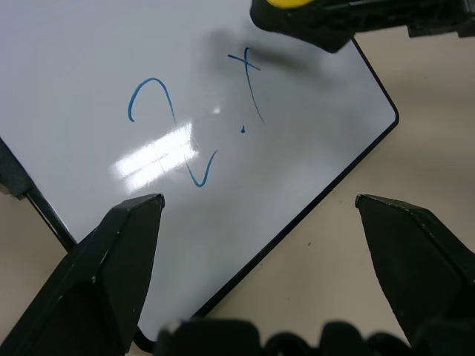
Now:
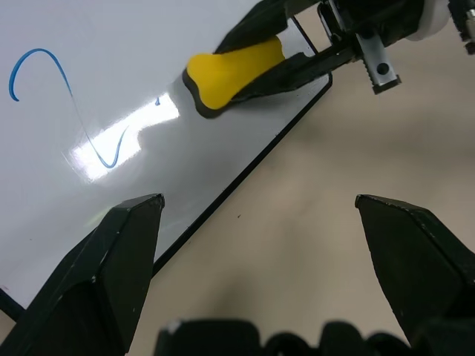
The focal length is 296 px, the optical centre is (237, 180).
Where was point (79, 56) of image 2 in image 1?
[183, 86]
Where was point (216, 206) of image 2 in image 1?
[286, 232]
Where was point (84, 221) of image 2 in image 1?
[175, 232]
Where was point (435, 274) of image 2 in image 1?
on the gripper
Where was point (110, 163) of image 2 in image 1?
[200, 182]
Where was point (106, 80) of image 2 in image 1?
[202, 108]
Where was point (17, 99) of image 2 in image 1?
[133, 120]
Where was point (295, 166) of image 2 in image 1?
hidden
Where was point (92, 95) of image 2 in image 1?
[190, 120]
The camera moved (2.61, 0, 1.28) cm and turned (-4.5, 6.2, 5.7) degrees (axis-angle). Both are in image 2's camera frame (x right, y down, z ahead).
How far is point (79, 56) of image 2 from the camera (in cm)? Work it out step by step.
Match in image 1: (183, 86)
Lens distortion: small
Without the rotation = (183, 86) rotated by (4.5, -6.2, -5.7) degrees = (136, 64)
Shift in x = 136 - 79 = 57 px
Pixels from centre = 136 - 237 = -101 px
Depth = (focal length * move right - pixels from centre * move ahead) / shift = (296 * 2.61 - (-101) * 1.28) / 57 = (772.56 - (-129.28)) / 57 = 901.84 / 57 = 15.8 cm
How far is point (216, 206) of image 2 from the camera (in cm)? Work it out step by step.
Match in image 1: (286, 232)
Lens distortion: small
Without the rotation = (286, 232) rotated by (4.5, -6.2, -5.7) degrees = (257, 204)
Shift in x = 257 - 216 = 41 px
Pixels from centre = 257 - 237 = 20 px
Depth = (focal length * move right - pixels from centre * move ahead) / shift = (296 * 2.61 - 20 * 1.28) / 41 = (772.56 - 25.6) / 41 = 746.96 / 41 = 18.2 cm
